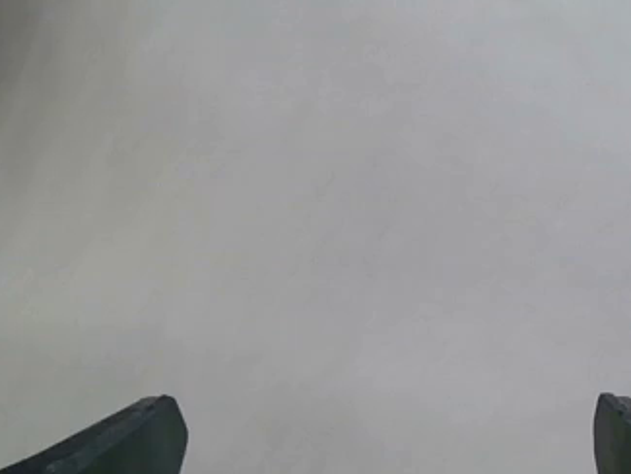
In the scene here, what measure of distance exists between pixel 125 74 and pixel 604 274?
9.72 inches

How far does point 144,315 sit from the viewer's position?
32.4 centimetres

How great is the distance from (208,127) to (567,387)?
0.704 feet

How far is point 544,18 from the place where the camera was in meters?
0.382

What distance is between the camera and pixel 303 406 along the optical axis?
13.31 inches

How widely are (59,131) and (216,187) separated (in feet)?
0.209

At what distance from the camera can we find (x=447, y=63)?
0.366 metres

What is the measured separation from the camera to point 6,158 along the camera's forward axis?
0.316m

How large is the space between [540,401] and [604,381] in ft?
0.132

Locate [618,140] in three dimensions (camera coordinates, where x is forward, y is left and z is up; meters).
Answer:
(0.389, -0.158, 0.051)

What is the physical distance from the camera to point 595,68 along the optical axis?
38.8 cm

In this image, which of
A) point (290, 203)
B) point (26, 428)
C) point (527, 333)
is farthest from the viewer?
point (527, 333)

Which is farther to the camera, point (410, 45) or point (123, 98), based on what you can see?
point (410, 45)

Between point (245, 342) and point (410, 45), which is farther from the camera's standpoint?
point (410, 45)

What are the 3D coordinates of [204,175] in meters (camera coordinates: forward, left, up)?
(0.334, 0.045, 0.025)

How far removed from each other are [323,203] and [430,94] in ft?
0.243

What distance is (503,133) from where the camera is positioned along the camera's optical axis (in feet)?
1.219

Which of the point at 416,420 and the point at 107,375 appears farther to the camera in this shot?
the point at 416,420

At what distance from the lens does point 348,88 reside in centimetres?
35.3

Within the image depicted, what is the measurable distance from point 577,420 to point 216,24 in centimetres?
25.6

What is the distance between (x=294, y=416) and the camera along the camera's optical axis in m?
0.337

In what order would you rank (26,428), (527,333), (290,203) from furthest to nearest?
1. (527,333)
2. (290,203)
3. (26,428)

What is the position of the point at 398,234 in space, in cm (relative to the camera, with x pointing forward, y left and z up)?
(35.4, -3.9, 0.1)
